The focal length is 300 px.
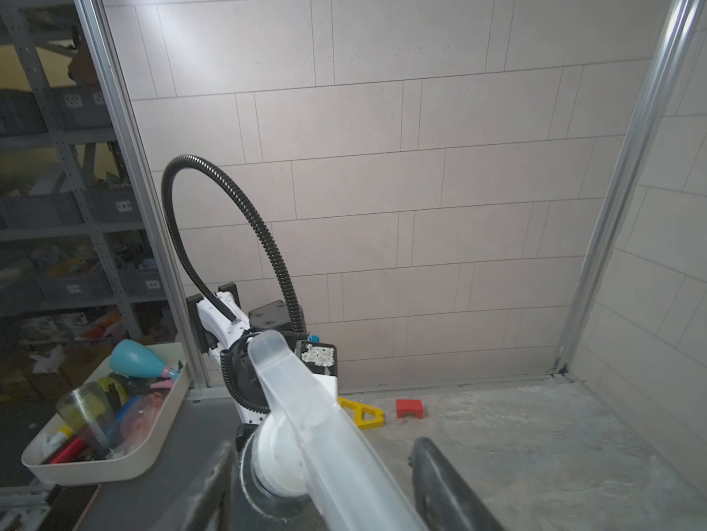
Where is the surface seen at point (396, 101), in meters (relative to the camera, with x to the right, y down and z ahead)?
(0.079, -0.299, 0.617)

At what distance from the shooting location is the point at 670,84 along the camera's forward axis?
2.041ft

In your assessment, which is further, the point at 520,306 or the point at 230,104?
the point at 520,306

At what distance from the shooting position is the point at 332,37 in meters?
0.567

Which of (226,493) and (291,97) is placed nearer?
(226,493)

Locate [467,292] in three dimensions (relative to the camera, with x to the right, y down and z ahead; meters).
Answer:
(0.283, 0.067, 0.788)

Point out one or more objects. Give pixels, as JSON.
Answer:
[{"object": "white nozzle", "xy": [317, 427]}]

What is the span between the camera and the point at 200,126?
59.1 cm

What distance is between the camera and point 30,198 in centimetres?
153.5

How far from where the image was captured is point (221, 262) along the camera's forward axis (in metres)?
0.691

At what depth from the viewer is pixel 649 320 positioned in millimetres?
671

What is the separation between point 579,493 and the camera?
575mm

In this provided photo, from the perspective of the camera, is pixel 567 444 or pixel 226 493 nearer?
pixel 226 493

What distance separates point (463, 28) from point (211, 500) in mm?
726

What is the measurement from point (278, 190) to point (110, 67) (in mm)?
358

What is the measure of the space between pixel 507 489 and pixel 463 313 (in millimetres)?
363

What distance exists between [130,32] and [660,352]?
3.851 feet

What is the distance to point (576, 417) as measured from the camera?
2.359ft
